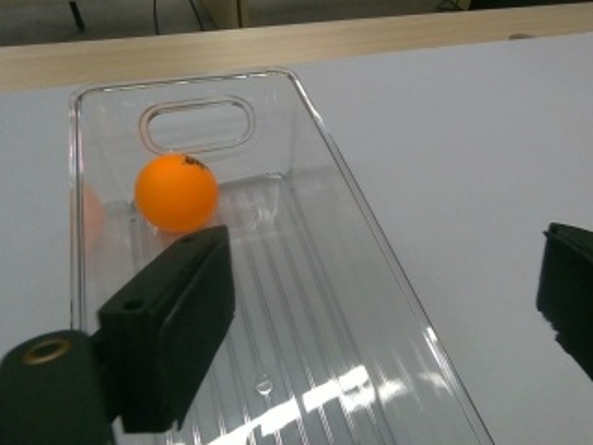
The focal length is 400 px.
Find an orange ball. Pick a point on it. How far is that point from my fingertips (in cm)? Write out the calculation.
Where the fingertips would meet: at (380, 249), depth ≈ 11.4 cm
Orange ball: at (175, 188), depth ≈ 18.5 cm
Forward = object depth − fingertip depth = 18.5 − 11.4 = 7.1 cm
Right of the fingertips ≈ -8.9 cm
Down from the fingertips ≈ -2.3 cm
Straight-line distance = √(forward² + right² + down²) = √(7.1² + (-8.9)² + (-2.3)²) = 11.6 cm
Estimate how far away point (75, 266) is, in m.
0.123
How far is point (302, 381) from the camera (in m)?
0.183
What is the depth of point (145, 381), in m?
0.064
